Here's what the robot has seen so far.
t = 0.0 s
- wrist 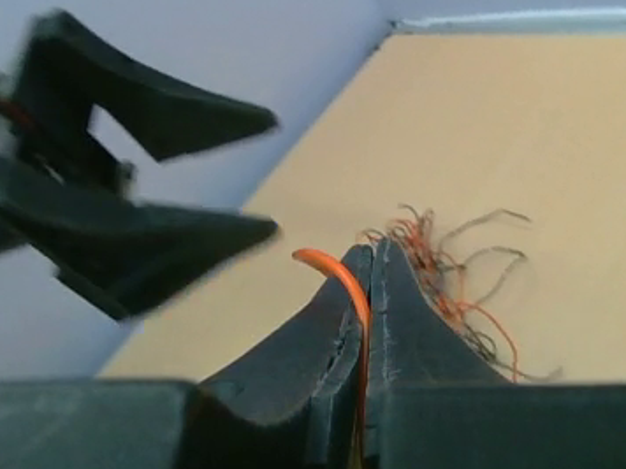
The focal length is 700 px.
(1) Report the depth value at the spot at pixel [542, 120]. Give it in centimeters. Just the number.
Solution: 64.6
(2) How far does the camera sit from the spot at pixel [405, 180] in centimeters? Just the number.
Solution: 70.1
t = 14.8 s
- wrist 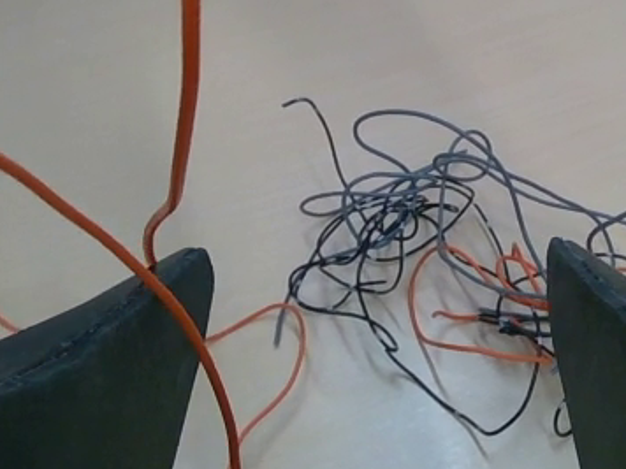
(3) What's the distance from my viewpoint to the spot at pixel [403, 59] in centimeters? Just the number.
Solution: 38.5
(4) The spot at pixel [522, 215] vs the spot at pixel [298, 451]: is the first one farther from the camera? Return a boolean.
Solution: True
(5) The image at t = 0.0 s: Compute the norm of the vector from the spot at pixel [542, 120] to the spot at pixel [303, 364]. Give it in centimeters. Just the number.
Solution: 61.6
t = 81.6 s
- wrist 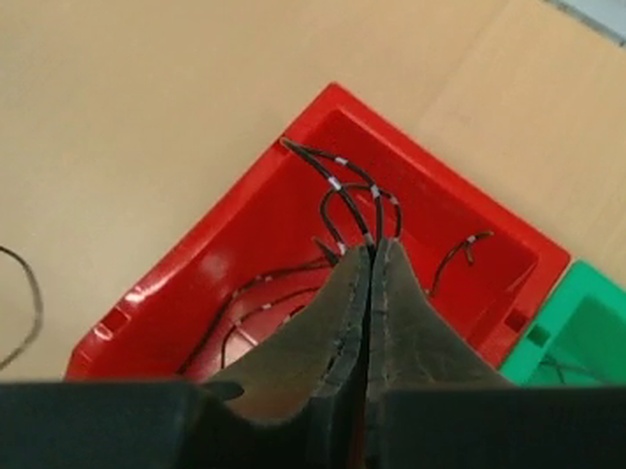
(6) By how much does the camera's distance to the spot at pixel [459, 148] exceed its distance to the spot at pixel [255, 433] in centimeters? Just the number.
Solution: 31.0
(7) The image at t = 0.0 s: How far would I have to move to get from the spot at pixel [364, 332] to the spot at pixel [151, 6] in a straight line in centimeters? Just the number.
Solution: 73.8
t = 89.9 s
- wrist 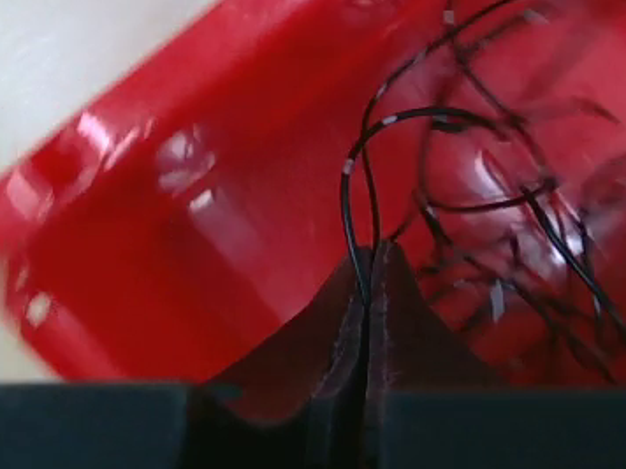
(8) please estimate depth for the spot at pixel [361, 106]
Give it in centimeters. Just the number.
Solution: 18.1
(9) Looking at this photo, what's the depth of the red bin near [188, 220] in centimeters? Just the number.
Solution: 19.1
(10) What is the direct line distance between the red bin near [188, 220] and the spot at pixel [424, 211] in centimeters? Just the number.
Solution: 6.3
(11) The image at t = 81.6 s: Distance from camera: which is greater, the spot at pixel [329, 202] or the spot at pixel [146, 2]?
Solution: spot at pixel [146, 2]
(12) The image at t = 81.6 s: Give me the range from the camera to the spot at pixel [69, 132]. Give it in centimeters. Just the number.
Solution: 36.6
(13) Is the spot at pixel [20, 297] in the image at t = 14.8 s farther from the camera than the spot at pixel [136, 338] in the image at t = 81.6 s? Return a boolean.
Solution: True
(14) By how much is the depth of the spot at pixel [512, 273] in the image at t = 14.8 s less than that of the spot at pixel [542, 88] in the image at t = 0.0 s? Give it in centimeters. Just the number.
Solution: 37.8
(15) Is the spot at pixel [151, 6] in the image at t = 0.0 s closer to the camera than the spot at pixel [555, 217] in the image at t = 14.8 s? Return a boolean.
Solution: False
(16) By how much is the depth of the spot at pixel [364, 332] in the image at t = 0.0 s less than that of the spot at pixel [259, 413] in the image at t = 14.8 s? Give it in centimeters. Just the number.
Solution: 18.5
